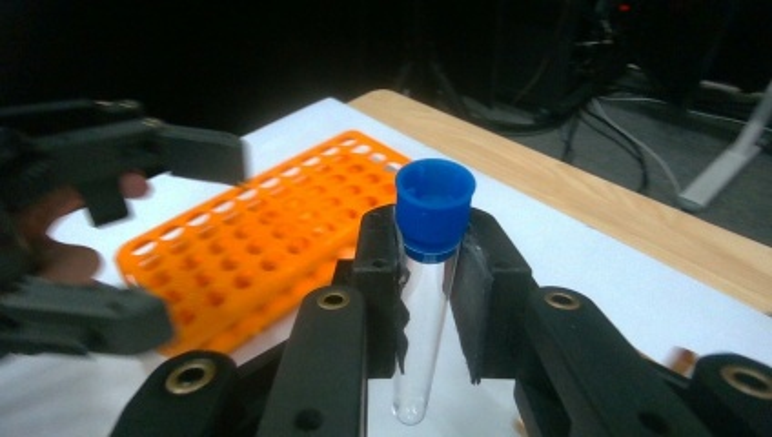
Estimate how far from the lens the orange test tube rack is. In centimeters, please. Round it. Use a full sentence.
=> The orange test tube rack has a depth from the camera of 29 cm.
